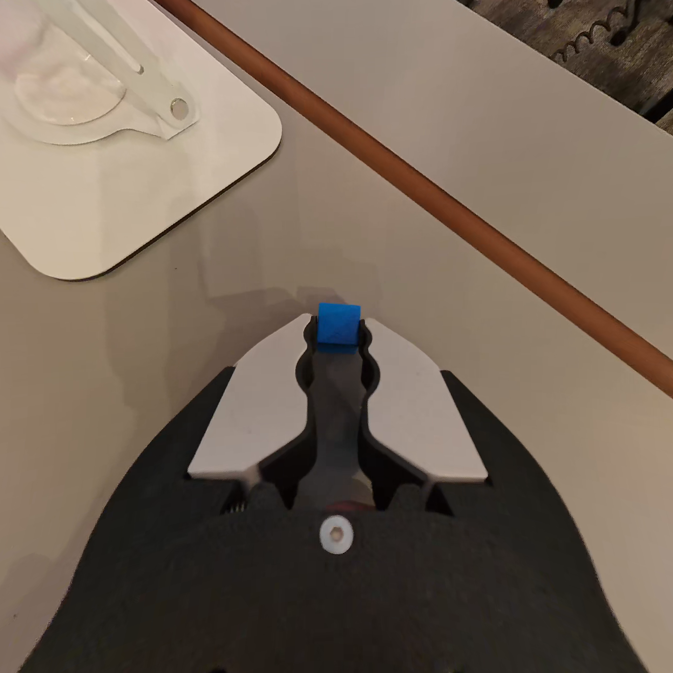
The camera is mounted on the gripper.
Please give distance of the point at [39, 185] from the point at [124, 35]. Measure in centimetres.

roughly 10 cm

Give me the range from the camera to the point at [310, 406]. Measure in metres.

roughly 0.08 m

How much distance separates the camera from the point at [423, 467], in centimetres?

roughly 7 cm

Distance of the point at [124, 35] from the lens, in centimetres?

roughly 12 cm

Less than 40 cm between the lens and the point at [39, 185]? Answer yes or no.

yes

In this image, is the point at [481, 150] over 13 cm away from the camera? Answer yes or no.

yes

